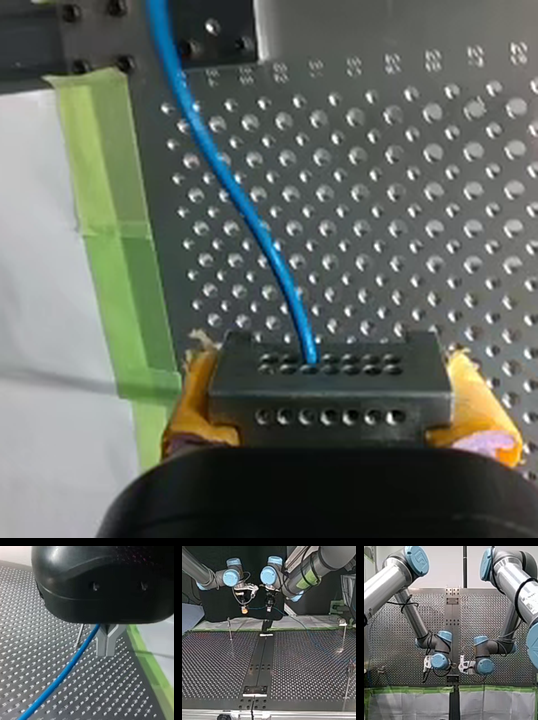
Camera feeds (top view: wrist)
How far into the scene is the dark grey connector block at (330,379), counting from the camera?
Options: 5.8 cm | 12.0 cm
12.0 cm
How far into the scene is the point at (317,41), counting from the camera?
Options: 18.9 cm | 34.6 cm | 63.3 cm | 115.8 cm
34.6 cm
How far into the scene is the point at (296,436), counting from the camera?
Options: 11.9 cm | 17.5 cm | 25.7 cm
11.9 cm
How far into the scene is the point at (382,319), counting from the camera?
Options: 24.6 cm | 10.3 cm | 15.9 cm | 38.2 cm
38.2 cm
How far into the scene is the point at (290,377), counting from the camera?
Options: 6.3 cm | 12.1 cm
12.1 cm
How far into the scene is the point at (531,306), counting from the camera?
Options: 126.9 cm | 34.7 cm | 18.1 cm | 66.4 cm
34.7 cm
